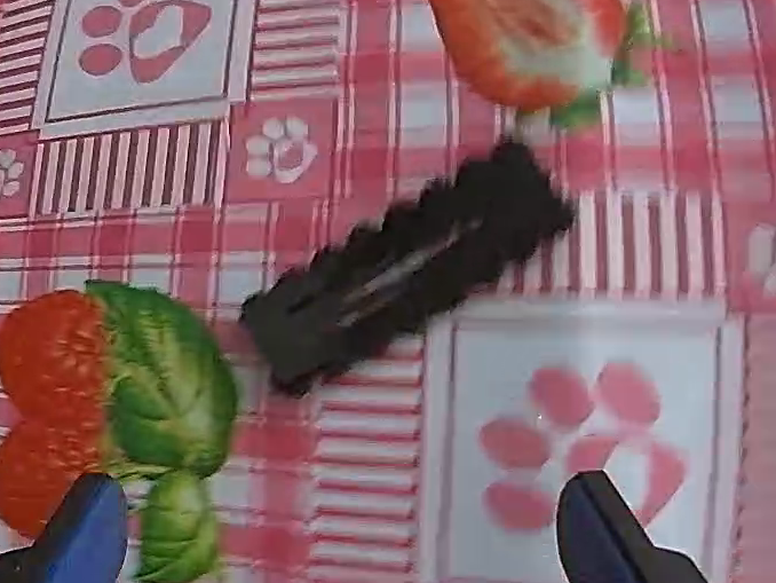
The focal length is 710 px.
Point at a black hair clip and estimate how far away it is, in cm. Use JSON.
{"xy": [411, 266], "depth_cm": 16.3}
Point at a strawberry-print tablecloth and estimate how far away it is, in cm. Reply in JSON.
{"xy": [588, 231], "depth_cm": 15.7}
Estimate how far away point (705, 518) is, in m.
0.142
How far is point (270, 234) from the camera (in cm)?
18.1
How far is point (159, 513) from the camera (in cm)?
17.9
